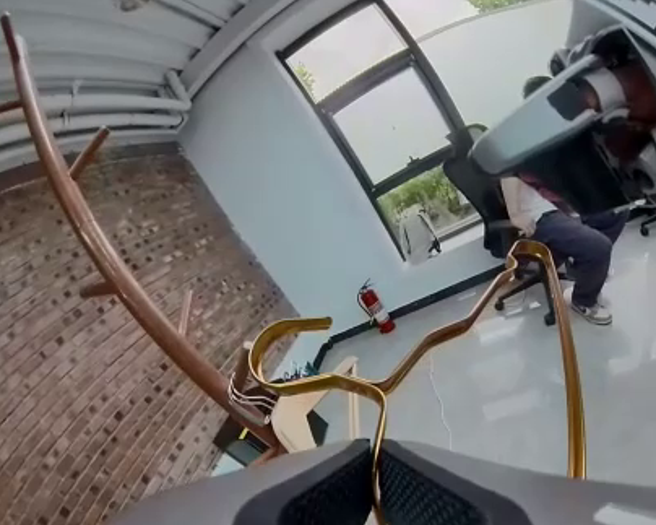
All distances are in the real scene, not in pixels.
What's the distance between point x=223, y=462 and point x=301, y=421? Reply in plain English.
The vector from point x=223, y=462 to point x=301, y=421 has a length of 1364 millimetres.
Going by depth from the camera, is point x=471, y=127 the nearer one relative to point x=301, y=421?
No.
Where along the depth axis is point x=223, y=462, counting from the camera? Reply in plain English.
The scene depth at point x=223, y=462 is 1104 millimetres.
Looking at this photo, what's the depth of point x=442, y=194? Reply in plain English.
Along the camera's viewing axis, point x=442, y=194 is 1976 millimetres out.
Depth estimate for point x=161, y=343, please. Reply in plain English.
In this image, the depth of point x=161, y=343 is roughly 283 millimetres.
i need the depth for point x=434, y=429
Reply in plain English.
Looking through the camera, point x=434, y=429 is about 896 millimetres away.
